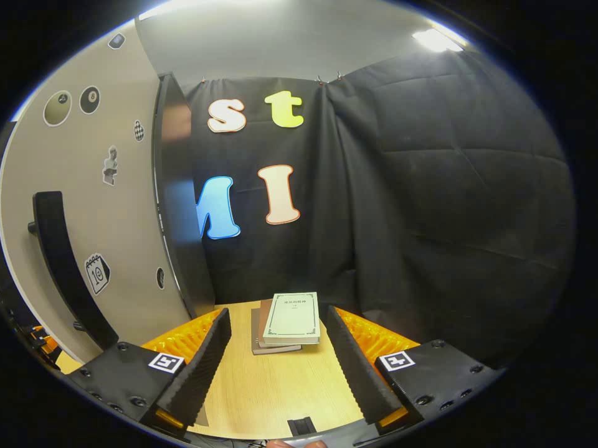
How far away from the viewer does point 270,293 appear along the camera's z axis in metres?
0.93

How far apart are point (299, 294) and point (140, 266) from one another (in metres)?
0.58

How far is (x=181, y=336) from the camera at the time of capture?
0.08 metres

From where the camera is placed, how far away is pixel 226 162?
0.81 meters

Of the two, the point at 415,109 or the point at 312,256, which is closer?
the point at 415,109

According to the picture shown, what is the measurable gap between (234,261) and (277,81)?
1168mm

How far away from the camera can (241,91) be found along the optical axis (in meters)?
0.81

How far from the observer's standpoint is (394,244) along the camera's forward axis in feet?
2.56

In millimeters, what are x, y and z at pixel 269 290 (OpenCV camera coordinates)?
(-142, 375, 929)

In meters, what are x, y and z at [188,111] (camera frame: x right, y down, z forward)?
(-0.351, -0.431, 0.481)

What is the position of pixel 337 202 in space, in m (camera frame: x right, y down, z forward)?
(0.187, -0.116, 0.931)

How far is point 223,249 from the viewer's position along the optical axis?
0.84 metres

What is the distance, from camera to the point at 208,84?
726mm

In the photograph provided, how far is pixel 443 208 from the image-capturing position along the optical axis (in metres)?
0.58

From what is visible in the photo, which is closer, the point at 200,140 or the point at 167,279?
the point at 167,279

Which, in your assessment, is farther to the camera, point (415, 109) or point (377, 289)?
point (377, 289)

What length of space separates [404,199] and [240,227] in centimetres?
72.1

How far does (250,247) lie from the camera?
2.892 feet

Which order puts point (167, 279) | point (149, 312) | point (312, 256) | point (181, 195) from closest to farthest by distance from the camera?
point (149, 312)
point (167, 279)
point (181, 195)
point (312, 256)

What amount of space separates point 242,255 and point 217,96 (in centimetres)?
93.5

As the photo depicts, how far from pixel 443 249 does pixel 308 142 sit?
81.6 centimetres

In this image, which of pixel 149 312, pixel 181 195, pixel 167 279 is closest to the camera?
pixel 149 312

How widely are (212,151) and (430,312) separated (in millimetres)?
1208
